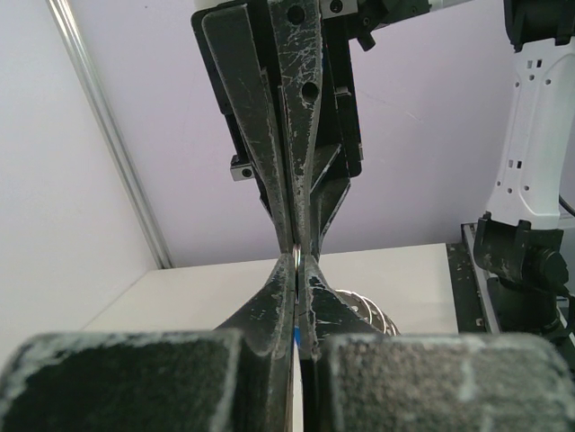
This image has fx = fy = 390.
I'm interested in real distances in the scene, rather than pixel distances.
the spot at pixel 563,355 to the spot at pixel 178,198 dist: 80 centimetres
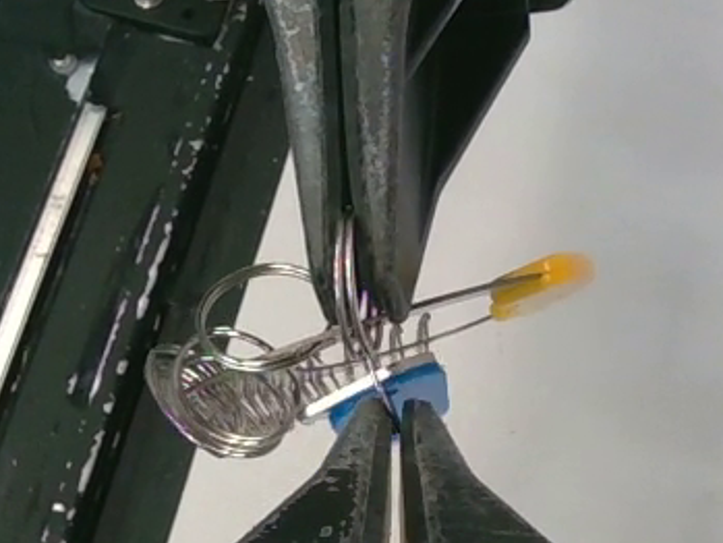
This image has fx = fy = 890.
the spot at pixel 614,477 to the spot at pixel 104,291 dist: 25 centimetres
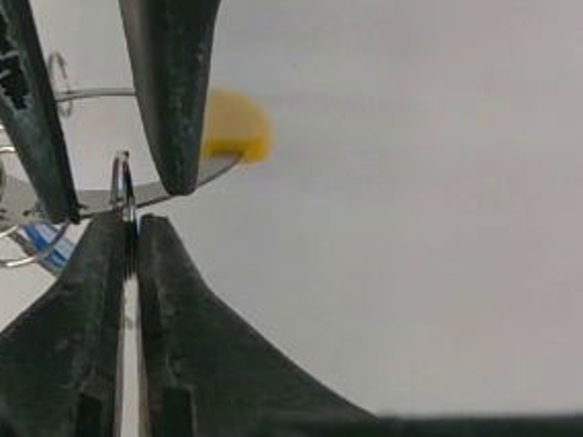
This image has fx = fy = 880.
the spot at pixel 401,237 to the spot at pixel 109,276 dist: 36 centimetres
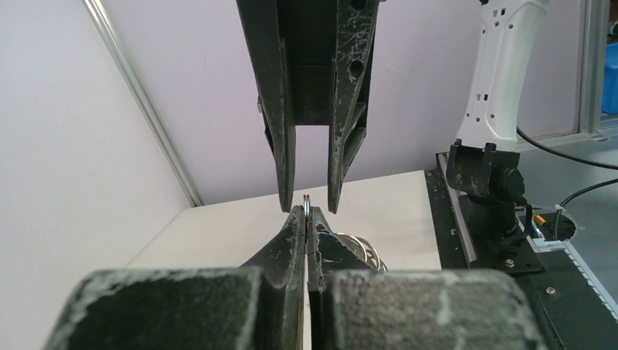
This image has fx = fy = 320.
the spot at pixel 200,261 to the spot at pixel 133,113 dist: 46 centimetres
